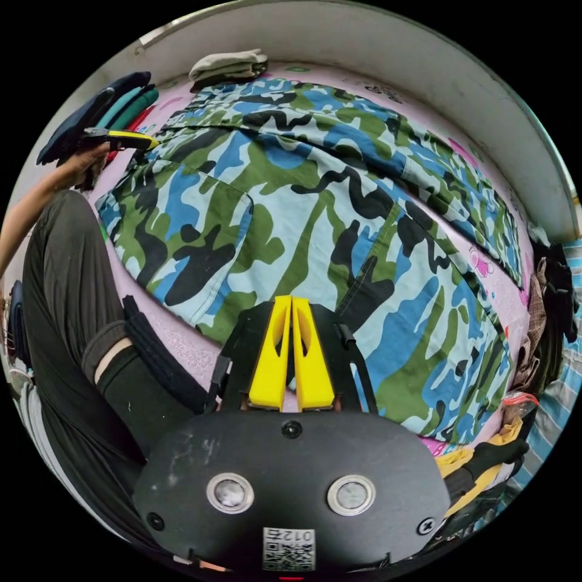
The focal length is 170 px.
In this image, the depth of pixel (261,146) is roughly 20.9 cm.
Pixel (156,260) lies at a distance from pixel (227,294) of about 12.5 cm.
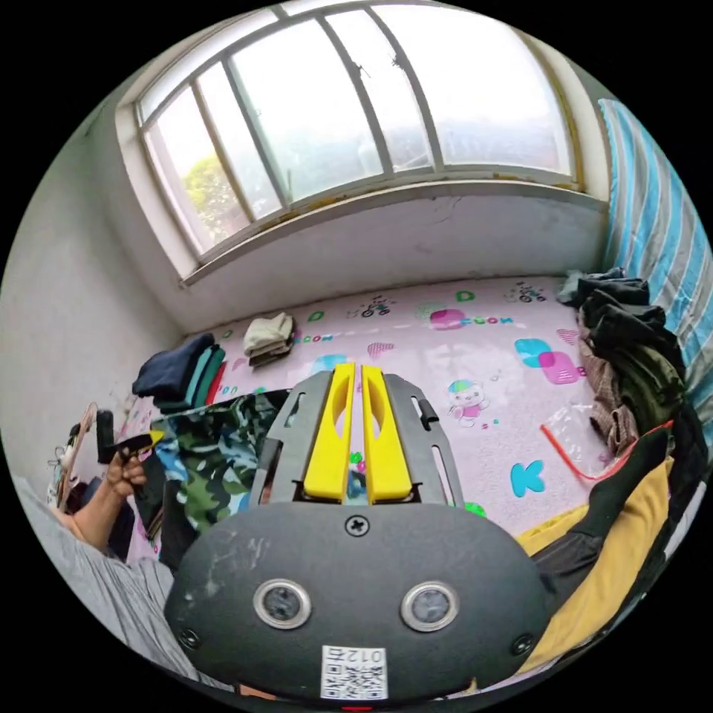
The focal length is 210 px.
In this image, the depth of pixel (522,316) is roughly 75.2 cm.
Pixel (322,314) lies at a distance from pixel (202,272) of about 106.8 cm.
